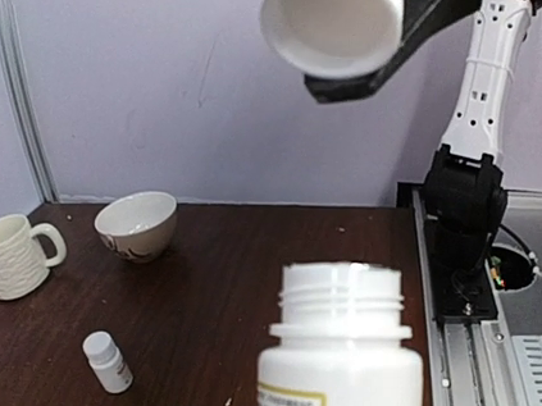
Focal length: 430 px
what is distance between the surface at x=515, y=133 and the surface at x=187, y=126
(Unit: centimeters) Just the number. 53.7
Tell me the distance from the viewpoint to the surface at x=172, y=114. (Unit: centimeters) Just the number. 72.0
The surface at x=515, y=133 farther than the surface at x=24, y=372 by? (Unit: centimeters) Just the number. 17.9
